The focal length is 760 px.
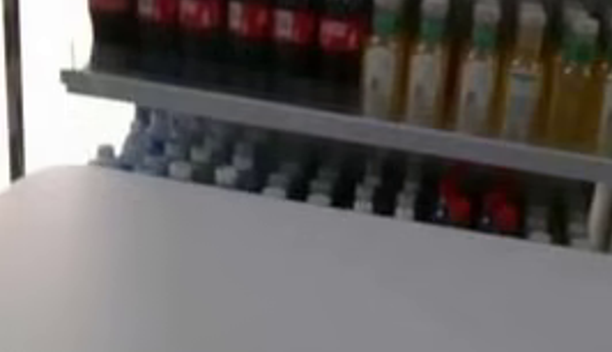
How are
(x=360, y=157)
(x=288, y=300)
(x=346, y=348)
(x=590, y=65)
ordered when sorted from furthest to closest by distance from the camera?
(x=360, y=157) → (x=590, y=65) → (x=288, y=300) → (x=346, y=348)

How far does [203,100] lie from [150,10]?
0.153 metres

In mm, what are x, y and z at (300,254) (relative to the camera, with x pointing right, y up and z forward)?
(-2, -59, 579)

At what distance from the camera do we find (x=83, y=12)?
124.4 centimetres

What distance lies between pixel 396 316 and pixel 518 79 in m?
0.699

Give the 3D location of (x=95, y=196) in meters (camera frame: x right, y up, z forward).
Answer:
(-0.165, -0.017, 0.643)

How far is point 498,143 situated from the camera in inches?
44.11

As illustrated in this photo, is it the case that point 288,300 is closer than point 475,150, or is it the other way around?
point 288,300

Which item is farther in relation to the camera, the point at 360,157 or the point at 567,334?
the point at 360,157

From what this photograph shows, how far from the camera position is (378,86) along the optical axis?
3.800 feet

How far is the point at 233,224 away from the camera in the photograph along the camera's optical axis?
61.6 centimetres

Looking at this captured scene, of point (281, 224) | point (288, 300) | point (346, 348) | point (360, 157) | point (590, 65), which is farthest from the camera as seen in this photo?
point (360, 157)

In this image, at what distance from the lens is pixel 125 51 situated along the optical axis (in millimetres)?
1245

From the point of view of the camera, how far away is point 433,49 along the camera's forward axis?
1.126 metres

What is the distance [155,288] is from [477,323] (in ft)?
0.705

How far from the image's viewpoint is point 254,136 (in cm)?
142.1

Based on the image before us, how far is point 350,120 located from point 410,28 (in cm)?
17.0

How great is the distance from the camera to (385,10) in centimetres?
112.8

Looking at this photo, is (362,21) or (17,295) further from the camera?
(362,21)

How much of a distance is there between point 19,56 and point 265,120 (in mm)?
358

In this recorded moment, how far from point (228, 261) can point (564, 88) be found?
28.72 inches

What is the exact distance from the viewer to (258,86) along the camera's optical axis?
1.208 m

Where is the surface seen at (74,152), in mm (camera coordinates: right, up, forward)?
(-573, 56, 2046)
